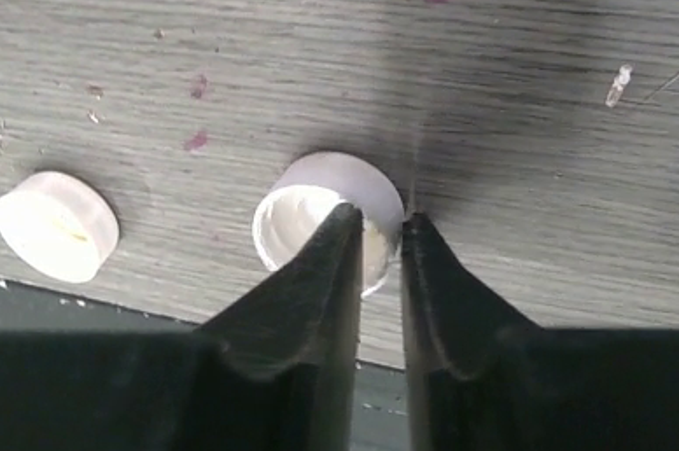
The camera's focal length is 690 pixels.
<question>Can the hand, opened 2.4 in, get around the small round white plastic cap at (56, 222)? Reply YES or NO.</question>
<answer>YES</answer>
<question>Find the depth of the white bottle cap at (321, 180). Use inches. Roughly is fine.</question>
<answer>It's about 6 in away.</answer>
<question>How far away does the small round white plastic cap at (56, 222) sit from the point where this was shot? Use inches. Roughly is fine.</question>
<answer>The small round white plastic cap at (56, 222) sits about 7 in away.</answer>
